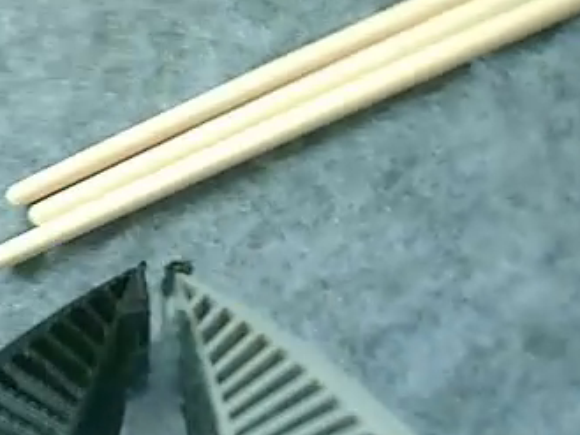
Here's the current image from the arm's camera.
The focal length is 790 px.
Q1. Compared with point x=399, y=90, is point x=92, y=425 closer to the camera?
(A) Yes
(B) No
A1. A

Q2. What distance separates point x=443, y=14 from point x=150, y=418?
(A) 18.3 centimetres
(B) 31.4 centimetres
(C) 10.7 centimetres
A2. C

Q3. Guess how far point x=200, y=266 is from the lens.
(A) 17.4 centimetres
(B) 28.4 centimetres
(C) 10.7 centimetres
A3. A

Q4. How much is the distance from point x=200, y=266 to point x=385, y=400?
(A) 4.7 centimetres
(B) 11.8 centimetres
(C) 7.4 centimetres
A4. A

Q5. how about point x=443, y=14, is it farther than 8 centimetres from the camera
(A) Yes
(B) No
A5. A

